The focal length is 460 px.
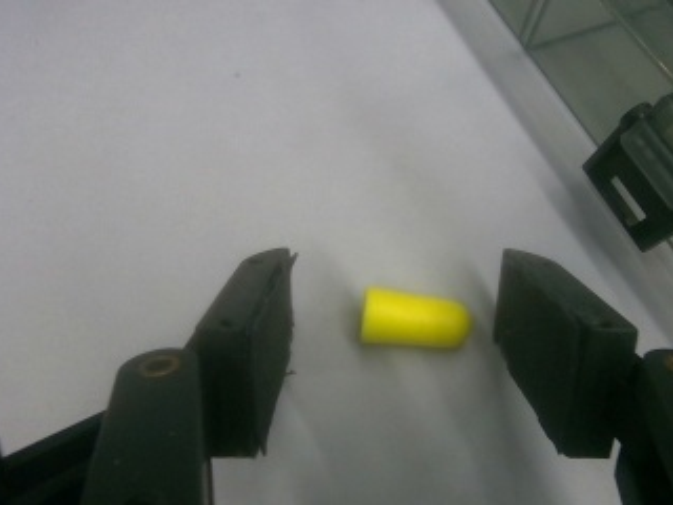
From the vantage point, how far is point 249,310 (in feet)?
0.231

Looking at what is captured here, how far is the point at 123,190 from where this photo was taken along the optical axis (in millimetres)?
126

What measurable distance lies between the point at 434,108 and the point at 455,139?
0.040ft

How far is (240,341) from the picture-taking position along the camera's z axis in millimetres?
65

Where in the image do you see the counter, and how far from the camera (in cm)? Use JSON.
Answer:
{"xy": [102, 137], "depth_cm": 13.2}

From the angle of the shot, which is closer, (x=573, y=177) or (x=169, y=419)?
(x=169, y=419)

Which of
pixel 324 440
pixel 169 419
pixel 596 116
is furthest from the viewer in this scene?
pixel 596 116

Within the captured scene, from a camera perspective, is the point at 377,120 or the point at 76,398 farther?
the point at 377,120

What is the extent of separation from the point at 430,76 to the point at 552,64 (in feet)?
0.116

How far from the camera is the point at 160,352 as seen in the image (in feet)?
0.221

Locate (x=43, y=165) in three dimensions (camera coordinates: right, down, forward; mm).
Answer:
(-81, -24, 129)

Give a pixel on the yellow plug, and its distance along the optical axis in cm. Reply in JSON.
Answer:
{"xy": [415, 316], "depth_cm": 10.0}

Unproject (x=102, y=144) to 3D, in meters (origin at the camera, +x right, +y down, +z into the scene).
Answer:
(-0.066, -0.031, 0.132)

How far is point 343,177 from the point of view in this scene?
0.412ft

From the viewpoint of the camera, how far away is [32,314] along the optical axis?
11.3 cm

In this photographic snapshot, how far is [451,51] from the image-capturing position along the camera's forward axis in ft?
0.466

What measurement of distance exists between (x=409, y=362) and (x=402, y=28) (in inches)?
4.16

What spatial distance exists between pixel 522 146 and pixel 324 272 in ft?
0.221

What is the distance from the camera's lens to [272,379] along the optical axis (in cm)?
7.5
